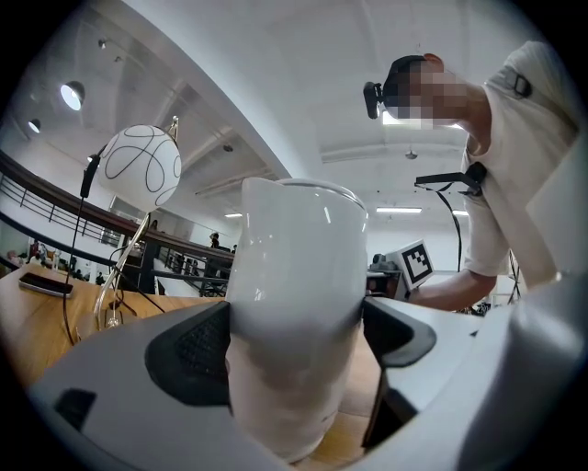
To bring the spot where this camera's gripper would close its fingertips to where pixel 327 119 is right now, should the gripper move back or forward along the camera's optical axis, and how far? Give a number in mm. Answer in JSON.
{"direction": "forward", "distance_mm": 2044}

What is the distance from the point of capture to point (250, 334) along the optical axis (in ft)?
0.28

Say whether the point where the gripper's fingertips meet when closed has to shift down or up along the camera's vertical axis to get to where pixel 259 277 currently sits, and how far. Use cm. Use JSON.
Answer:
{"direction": "up", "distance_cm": 2.4}

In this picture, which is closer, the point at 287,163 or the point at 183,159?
the point at 287,163

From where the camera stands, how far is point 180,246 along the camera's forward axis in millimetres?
721

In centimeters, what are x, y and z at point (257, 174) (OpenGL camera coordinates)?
(-113.1, 179.0, -386.1)

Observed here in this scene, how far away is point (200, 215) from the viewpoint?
216.05 inches

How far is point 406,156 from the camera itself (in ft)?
5.63

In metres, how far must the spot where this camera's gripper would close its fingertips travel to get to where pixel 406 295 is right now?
0.23

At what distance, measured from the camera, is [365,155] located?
255.2 cm

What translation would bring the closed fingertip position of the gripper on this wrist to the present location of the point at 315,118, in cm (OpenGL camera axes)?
(36.9, 226.7, -206.5)

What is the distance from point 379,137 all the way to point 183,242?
3.47 meters

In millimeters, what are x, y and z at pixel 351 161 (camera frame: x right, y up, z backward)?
(1313, 1724, -2929)

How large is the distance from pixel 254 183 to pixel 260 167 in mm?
4139

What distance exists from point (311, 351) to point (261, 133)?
1.69 metres

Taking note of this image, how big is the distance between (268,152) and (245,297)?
1716 mm

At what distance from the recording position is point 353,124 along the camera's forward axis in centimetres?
213.3

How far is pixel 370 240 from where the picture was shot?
15.071 ft

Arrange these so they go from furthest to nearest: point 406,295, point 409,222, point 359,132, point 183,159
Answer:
point 409,222 > point 183,159 > point 359,132 > point 406,295

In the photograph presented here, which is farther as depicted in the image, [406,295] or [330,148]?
[330,148]

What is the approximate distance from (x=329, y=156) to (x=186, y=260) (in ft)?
14.67

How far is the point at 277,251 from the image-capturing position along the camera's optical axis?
9.1 cm

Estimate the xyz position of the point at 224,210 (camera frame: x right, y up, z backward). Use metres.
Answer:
(-3.316, 1.131, -6.012)

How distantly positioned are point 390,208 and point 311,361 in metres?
4.21

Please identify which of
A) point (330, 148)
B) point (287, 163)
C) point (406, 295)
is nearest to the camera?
point (406, 295)

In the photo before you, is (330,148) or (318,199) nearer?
(318,199)

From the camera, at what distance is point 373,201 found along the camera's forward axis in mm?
4142
